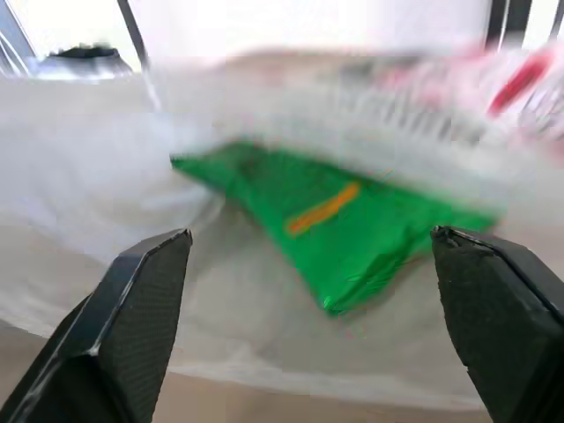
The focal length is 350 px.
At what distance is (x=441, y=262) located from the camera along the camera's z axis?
3.69 inches

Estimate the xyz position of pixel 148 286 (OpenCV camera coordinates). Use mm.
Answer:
(-27, 16, 72)

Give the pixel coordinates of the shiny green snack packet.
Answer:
[339,233]

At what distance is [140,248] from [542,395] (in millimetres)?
84

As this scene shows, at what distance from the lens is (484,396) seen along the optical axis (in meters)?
0.071

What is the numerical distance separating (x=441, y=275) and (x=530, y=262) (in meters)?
0.025

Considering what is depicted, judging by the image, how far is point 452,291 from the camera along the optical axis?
3.40 inches

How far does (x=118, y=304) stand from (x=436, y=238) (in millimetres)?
82

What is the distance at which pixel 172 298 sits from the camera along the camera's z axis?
0.276ft

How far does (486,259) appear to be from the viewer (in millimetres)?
74

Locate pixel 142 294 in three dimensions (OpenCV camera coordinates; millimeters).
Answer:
(-27, 17, 69)

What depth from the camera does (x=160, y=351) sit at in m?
0.075

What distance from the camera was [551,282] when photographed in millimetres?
65

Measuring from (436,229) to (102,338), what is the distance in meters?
0.087

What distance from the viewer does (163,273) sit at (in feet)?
0.264
